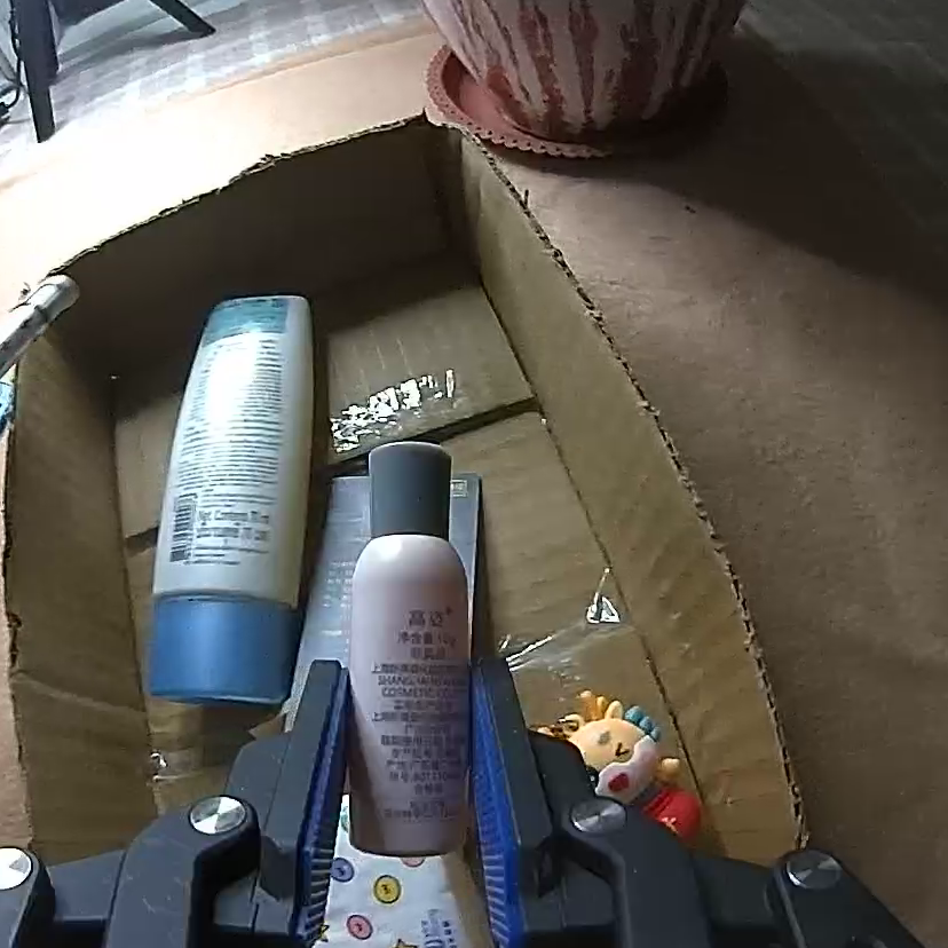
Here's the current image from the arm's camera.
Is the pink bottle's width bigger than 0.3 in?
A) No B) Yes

B) Yes

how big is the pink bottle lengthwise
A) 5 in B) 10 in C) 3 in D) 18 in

C) 3 in

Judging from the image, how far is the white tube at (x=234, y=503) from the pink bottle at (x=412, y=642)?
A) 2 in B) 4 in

B) 4 in

